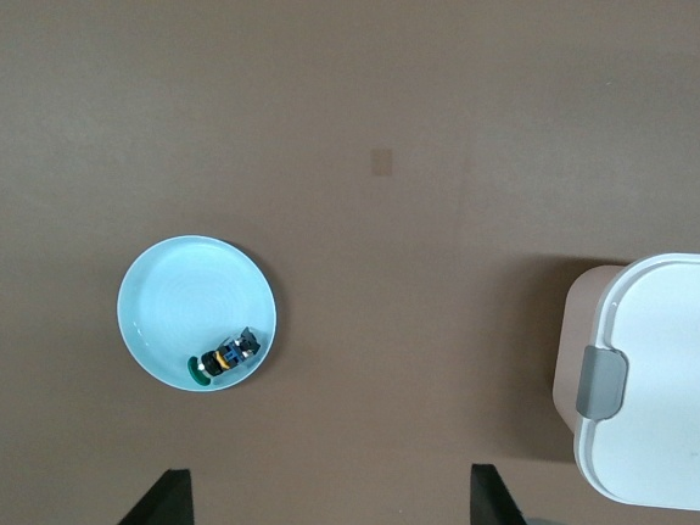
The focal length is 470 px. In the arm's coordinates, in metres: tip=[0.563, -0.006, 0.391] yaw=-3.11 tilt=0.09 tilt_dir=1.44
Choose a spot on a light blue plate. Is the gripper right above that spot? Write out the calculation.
Light blue plate: at (191, 292)
Going straight down, the gripper lands at: (360, 290)
Gap right in the image ≈ -0.198 m
Gap up in the image ≈ 0.001 m
Image right, in the arm's axes = (cos(yaw), sin(yaw)) = (cos(-3.11), sin(-3.11)) = (-1.000, -0.032)
Image up, in the arm's axes = (-sin(yaw), cos(yaw)) = (0.032, -1.000)
Move = gap right * image right + gap up * image up = -0.198 * (-1.000, -0.032) + 0.001 * (0.032, -1.000) = (0.198, 0.005) m
Goal = tip + move = (0.563, -0.006) + (0.198, 0.005) = (0.761, -0.001) m
Length of the move = sqrt(0.198^2 + 0.005^2) = 0.198 m
Lined up (within 0.02 m)? 0.198 >= 0.02, so no
